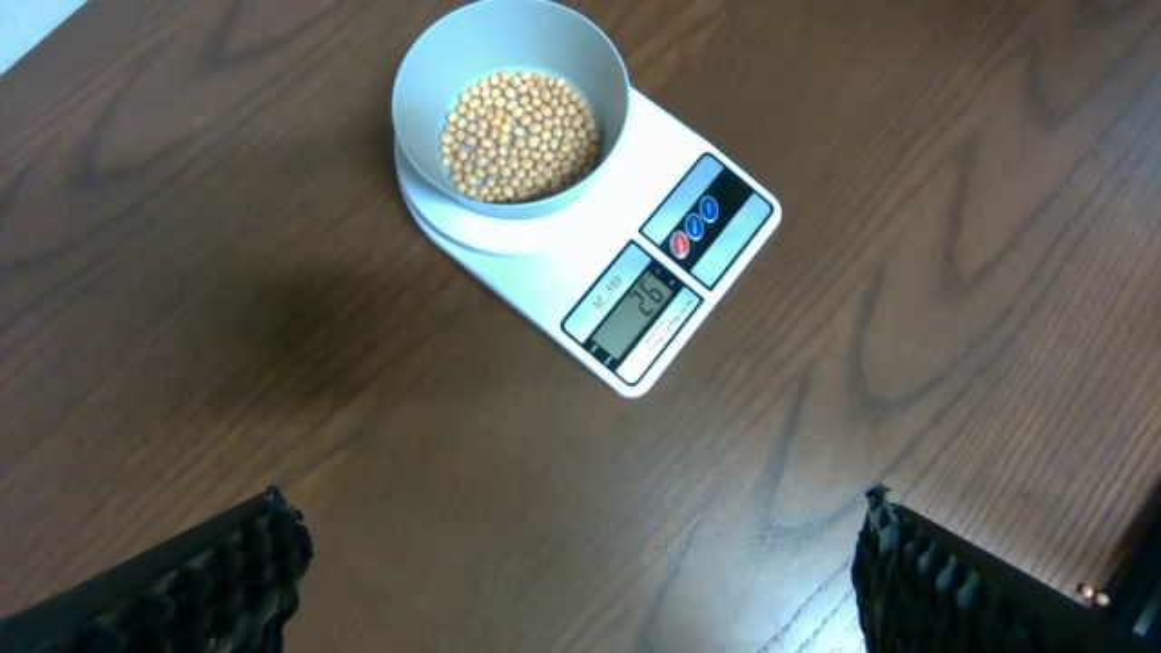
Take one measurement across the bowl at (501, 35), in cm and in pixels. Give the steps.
Physical size ≈ 11.6 cm
Edge pixels: (412, 47), (606, 157)
Size in the image = √((606 − 412)² + (157 − 47)²) = 223 px
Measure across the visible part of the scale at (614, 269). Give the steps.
Physical size ≈ 15.2 cm
Edge pixels: (499, 294), (654, 104)
Size in the image = √((654 − 499)² + (294 − 104)²) = 245 px
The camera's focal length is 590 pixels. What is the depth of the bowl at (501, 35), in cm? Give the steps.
Distance from the camera = focal length × physical size / size in the image = 590 × 11.6 / 223 = 30.7 cm
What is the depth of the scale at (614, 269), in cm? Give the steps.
Distance from the camera = focal length × physical size / size in the image = 590 × 15.2 / 245 = 36.6 cm
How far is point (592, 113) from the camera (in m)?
0.339
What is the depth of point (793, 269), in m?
0.365
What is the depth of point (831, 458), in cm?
34.0
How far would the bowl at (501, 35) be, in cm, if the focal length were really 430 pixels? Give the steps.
Distance from the camera = focal length × physical size / size in the image = 430 × 11.6 / 223 = 22.4 cm
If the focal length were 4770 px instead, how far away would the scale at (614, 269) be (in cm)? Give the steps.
Distance from the camera = focal length × physical size / size in the image = 4770 × 15.2 / 245 = 295.9 cm
